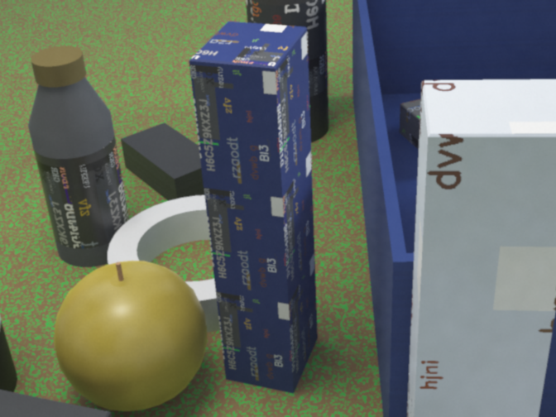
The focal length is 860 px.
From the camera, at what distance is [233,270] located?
1.374 ft

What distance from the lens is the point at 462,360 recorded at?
0.32 m

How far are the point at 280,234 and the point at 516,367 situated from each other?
126mm

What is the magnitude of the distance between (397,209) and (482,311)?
0.275 feet

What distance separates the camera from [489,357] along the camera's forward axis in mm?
317

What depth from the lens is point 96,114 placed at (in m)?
0.51

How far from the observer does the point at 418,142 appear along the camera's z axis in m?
0.65

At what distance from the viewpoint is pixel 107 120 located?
521mm

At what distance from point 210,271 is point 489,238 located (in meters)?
0.28

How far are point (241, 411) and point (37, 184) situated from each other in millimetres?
287

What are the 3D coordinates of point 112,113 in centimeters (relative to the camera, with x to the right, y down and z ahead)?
(-14.3, -8.2, 74.2)

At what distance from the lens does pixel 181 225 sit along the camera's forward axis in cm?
56.6

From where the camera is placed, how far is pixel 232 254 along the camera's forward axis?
414mm

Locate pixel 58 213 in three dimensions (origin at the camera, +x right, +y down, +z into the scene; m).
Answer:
(-0.138, 0.003, 0.538)

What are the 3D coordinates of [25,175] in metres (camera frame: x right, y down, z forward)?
(-0.194, -0.025, 0.660)

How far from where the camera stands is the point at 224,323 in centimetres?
44.1
